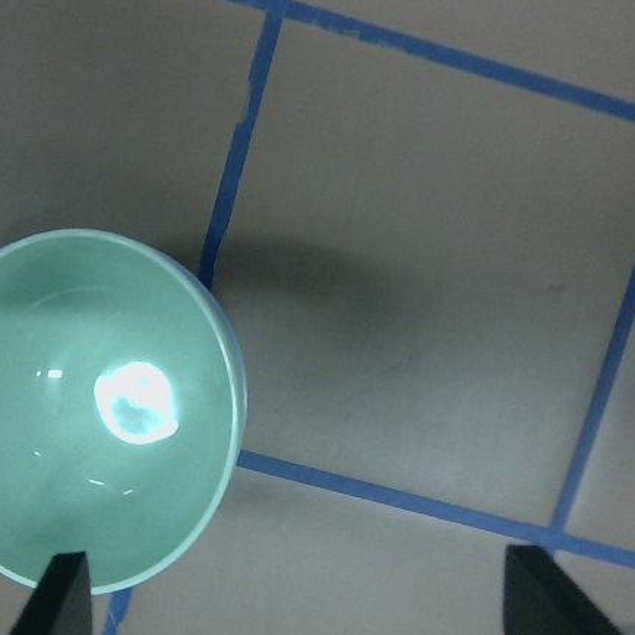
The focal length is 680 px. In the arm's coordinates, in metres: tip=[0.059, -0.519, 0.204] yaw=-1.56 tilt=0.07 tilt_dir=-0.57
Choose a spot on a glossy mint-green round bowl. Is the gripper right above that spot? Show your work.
Glossy mint-green round bowl: at (78, 372)
Going straight down, the gripper lands at: (250, 401)
Gap right in the picture ≈ -0.093 m
Gap up in the picture ≈ 0.021 m
Picture right, in the arm's axes = (cos(yaw), sin(yaw)) = (cos(-1.56), sin(-1.56)) = (0.011, -1.000)
Picture up, in the arm's axes = (-sin(yaw), cos(yaw)) = (1.000, 0.011)
Move = gap right × picture right + gap up × picture up = -0.093 × (0.011, -1.000) + 0.021 × (1.000, 0.011) = (0.020, 0.093) m
Target = tip + move = (0.059, -0.519) + (0.020, 0.093) = (0.079, -0.426) m
Distance to move = √(0.020² + 0.093²) = 0.095 m
Lined up (within 0.02 m)? 0.095 ≥ 0.02, so no
